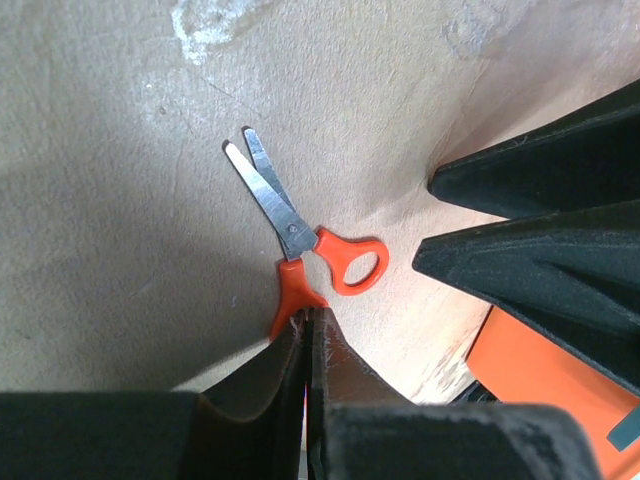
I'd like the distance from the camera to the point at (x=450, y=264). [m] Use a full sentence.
The camera sees the point at (x=450, y=264) at a depth of 0.128 m.
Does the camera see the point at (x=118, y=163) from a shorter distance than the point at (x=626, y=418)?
yes
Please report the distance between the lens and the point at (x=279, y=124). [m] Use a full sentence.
Relative to the camera, the point at (x=279, y=124) sits at a depth of 0.099 m.
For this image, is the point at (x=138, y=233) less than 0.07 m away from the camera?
no
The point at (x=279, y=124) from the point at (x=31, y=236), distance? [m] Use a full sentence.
The distance separating the point at (x=279, y=124) and the point at (x=31, y=236) is roughly 0.054 m.
